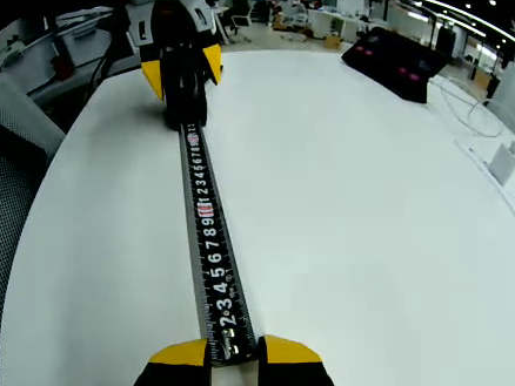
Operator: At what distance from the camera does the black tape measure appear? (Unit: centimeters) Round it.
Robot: Measured from the camera, the black tape measure is 13cm away.
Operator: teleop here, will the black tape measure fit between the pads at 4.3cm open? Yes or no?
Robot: Yes
